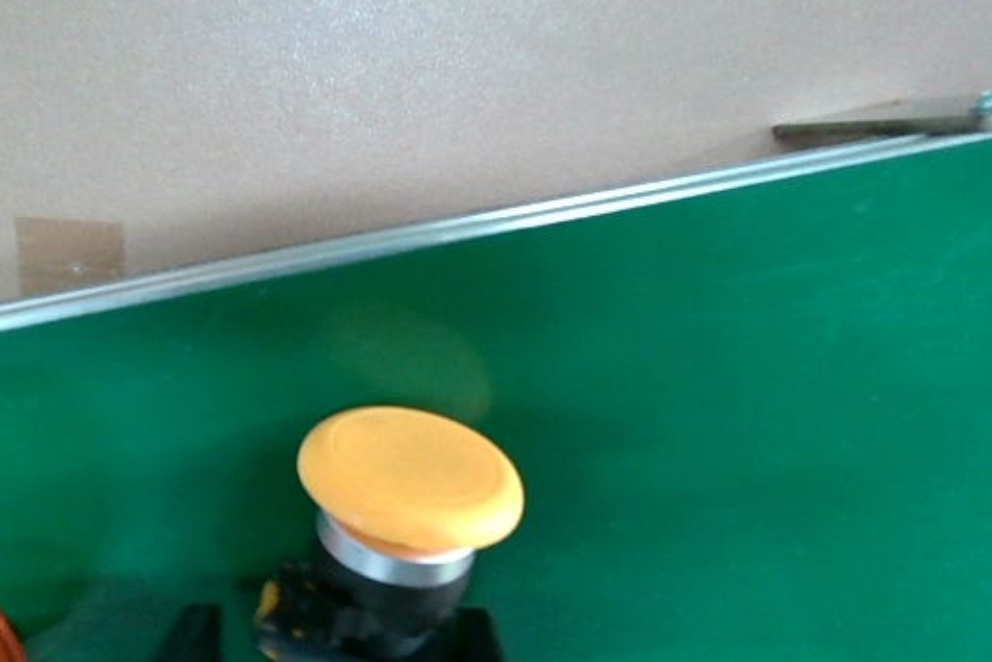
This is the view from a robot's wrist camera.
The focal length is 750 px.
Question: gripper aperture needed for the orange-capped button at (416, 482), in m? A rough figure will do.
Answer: 0.04

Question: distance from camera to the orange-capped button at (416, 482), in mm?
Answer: 123

